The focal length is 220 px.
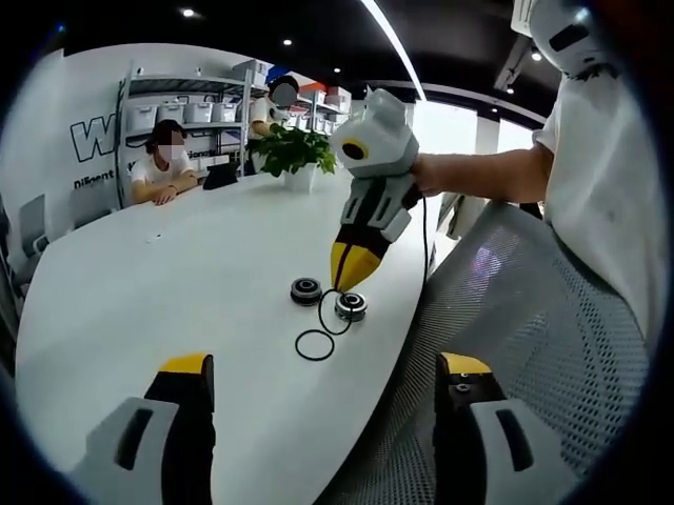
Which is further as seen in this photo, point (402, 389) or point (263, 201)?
point (263, 201)

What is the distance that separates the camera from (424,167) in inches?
8.86

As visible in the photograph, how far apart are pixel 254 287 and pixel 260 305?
43 millimetres

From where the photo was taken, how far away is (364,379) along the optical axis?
0.640ft

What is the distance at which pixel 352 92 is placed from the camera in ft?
15.639

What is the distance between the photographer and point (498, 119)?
3.673 metres

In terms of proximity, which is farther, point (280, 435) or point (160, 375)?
point (280, 435)

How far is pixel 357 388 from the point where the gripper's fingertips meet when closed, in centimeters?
10.0

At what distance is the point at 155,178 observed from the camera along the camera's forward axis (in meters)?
0.910

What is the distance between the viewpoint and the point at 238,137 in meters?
2.655

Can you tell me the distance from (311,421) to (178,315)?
216 mm

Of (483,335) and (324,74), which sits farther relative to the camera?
(324,74)

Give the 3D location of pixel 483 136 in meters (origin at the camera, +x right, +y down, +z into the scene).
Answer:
(3.855, -3.037, 4.057)

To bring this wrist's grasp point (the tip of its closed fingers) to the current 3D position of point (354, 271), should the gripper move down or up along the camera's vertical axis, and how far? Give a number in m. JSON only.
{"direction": "up", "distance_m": 0.044}

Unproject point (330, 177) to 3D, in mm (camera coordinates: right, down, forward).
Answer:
(-13, -511, 1388)

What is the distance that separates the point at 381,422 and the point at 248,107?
285.9 cm

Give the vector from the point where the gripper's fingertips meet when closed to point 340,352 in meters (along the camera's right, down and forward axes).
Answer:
(0.006, 0.047, 0.109)

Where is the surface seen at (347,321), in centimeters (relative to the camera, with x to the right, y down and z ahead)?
(1.9, 8.3, 27.0)

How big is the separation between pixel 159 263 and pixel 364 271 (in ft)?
1.285

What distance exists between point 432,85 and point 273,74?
11.128ft

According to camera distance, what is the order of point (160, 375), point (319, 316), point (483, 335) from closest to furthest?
point (160, 375)
point (483, 335)
point (319, 316)

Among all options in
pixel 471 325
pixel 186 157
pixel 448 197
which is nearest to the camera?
pixel 471 325

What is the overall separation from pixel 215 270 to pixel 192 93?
2974 millimetres

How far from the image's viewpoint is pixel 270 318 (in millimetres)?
263

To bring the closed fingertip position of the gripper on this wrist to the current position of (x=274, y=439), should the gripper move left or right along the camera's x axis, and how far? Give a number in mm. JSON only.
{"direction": "left", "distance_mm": 51}

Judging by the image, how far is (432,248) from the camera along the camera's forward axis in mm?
515

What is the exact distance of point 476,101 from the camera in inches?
141.14
